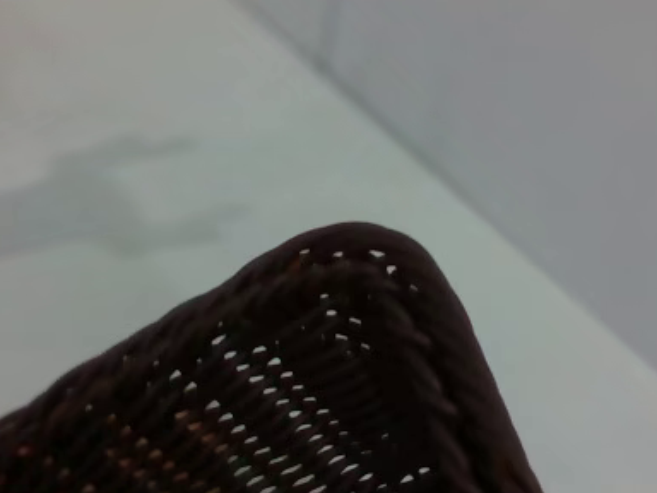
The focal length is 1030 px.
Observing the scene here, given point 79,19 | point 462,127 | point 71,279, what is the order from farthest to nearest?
point 79,19 > point 462,127 > point 71,279

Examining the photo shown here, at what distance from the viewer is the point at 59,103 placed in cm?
67.9

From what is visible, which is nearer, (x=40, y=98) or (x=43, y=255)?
(x=43, y=255)

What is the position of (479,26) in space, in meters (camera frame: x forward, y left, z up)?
(0.617, -0.089, 0.129)

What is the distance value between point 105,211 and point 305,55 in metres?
0.234

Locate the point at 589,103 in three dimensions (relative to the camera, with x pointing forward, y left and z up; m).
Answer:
(0.564, -0.141, 0.077)

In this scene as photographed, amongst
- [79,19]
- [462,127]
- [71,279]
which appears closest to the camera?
[71,279]

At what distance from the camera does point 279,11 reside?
776mm

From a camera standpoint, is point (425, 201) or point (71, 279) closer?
point (71, 279)

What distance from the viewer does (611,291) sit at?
0.585 meters

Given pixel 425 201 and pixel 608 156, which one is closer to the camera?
pixel 608 156

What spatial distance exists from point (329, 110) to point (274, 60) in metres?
0.070

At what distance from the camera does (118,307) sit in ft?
1.776

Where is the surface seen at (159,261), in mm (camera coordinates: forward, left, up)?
(576, 94, -8)

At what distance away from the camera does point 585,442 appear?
1.723 ft

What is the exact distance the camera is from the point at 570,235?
0.600 m

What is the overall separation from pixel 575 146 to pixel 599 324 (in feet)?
0.343

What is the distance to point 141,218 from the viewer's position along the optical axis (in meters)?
0.602

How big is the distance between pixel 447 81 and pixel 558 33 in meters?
0.098

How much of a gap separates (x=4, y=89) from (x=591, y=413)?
16.49 inches

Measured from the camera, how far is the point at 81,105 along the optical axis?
2.236 feet

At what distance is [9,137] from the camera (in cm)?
64.1

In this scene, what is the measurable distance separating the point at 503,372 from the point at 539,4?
20.2cm
